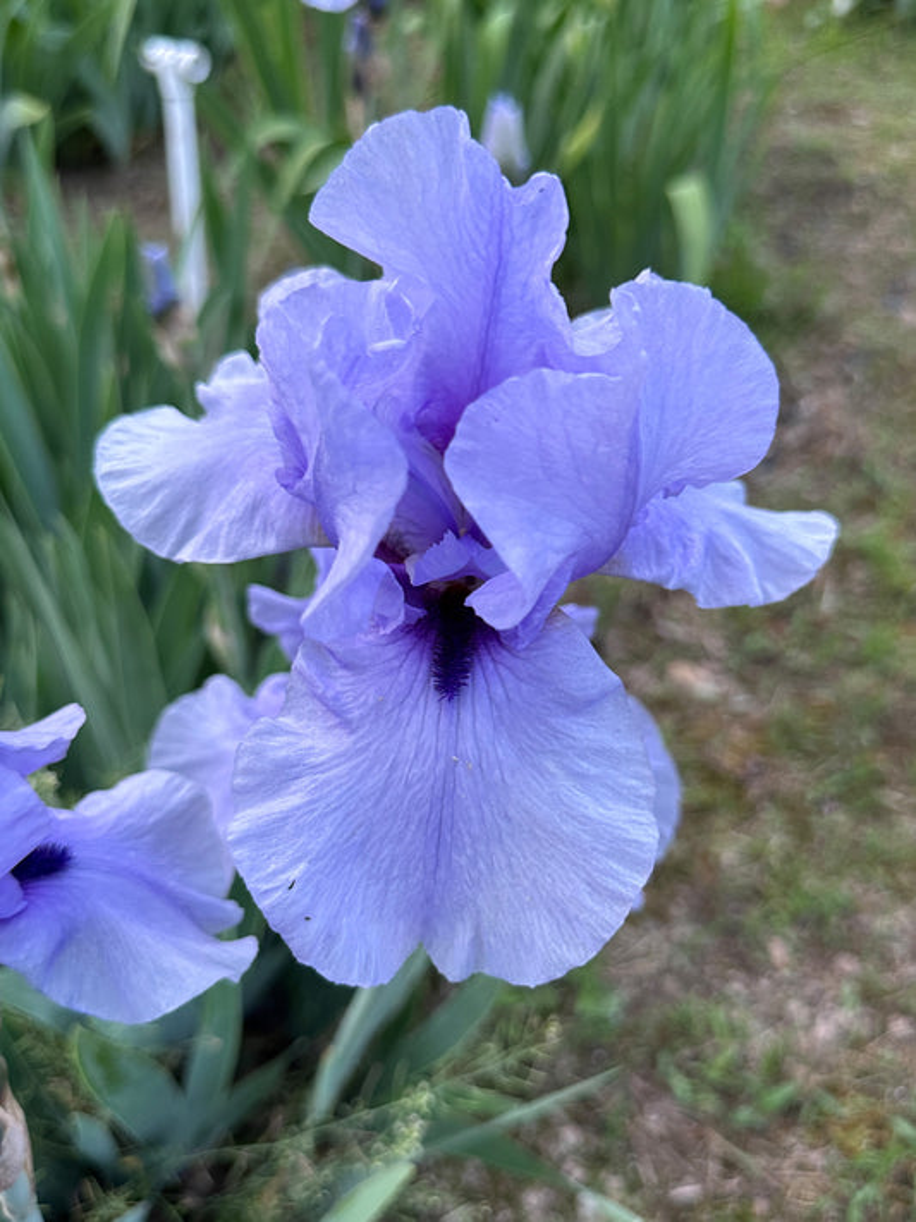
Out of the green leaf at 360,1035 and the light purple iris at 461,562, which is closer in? The light purple iris
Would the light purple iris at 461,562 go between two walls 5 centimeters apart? No
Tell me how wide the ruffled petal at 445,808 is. 7.2 centimeters
